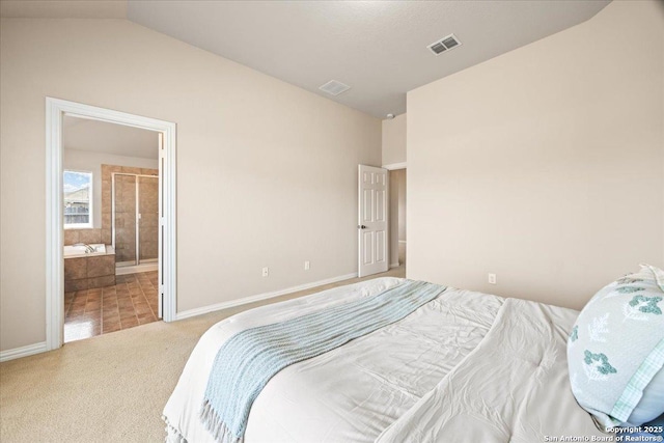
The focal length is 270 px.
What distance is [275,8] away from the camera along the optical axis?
2.41m

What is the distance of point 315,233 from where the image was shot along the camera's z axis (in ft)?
13.8

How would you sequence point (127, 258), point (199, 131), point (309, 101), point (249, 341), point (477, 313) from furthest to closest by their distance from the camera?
1. point (127, 258)
2. point (309, 101)
3. point (199, 131)
4. point (477, 313)
5. point (249, 341)

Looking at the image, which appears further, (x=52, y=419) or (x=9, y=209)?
(x=9, y=209)

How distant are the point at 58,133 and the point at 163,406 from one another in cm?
236

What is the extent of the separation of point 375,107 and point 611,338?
444 cm

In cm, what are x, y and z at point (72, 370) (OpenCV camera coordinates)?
(-191, 110, 200)

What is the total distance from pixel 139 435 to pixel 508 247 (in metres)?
3.50

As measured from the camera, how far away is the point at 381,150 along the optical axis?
17.3 ft

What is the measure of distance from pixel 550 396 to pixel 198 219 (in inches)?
125

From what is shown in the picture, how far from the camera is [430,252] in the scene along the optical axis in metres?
3.70

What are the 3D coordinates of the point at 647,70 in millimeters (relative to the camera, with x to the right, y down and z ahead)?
(2636, -1264, 2273)

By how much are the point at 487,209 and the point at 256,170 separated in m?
2.86

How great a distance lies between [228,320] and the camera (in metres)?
1.35

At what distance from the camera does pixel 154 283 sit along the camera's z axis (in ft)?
14.6

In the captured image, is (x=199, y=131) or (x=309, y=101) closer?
(x=199, y=131)

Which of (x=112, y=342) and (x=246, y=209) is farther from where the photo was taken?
(x=246, y=209)

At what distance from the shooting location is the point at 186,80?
296 centimetres

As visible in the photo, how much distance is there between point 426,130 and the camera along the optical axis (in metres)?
3.73

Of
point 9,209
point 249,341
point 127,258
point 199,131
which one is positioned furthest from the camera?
point 127,258

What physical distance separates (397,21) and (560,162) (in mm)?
2107

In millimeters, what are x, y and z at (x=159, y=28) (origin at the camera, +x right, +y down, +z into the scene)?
(-1725, -1927, 2721)

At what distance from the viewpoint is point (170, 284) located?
113 inches
